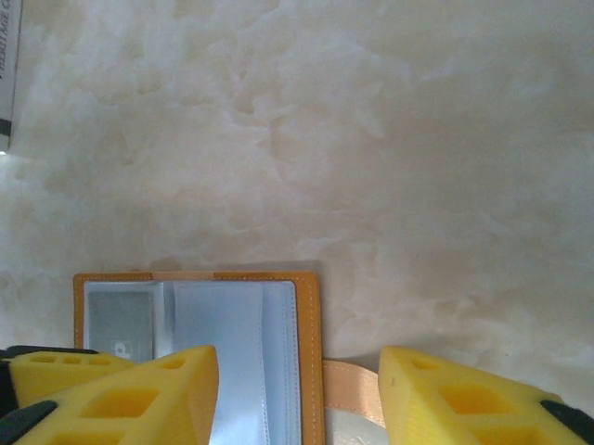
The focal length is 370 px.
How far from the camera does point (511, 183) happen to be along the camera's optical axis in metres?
0.141

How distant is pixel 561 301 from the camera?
13.2 cm

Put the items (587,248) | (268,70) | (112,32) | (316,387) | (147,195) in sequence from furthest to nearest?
(112,32)
(147,195)
(268,70)
(316,387)
(587,248)

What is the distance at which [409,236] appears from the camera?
0.509ft

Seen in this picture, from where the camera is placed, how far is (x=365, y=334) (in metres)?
0.160

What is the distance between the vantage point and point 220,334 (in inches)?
7.01

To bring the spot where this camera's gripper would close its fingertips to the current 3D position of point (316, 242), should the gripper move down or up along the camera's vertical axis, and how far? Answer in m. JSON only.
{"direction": "up", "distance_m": 0.028}

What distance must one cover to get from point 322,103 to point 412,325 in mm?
109

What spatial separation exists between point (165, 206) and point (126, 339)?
0.255 feet

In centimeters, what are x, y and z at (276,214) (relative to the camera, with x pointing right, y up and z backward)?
(-1.0, 0.6, -18.1)

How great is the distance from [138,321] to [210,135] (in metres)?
0.109

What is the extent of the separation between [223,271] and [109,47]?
6.75 inches

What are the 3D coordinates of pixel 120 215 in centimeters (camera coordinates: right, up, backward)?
(-10.9, 0.7, -22.4)

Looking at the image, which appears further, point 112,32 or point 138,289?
point 112,32

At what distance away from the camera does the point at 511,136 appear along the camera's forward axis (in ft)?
0.466

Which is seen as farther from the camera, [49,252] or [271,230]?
[49,252]

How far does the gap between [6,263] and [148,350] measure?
15.8 centimetres

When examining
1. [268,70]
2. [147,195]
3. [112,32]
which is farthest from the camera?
[112,32]

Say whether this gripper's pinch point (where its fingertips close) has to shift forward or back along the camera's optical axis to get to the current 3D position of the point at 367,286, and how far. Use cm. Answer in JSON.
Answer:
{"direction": "forward", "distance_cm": 6.8}

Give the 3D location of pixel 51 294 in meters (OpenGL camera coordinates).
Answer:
(-0.167, -0.046, -0.245)

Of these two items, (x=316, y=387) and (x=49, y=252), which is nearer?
(x=316, y=387)

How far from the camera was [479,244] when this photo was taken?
0.473ft

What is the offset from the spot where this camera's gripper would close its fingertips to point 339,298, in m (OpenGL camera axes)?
(0.018, 0.002, -0.072)

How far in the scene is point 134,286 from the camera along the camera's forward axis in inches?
7.98

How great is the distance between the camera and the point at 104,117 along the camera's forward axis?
0.772 feet

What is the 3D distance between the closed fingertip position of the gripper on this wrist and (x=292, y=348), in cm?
7.3

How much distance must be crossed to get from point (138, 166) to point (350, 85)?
0.440 ft
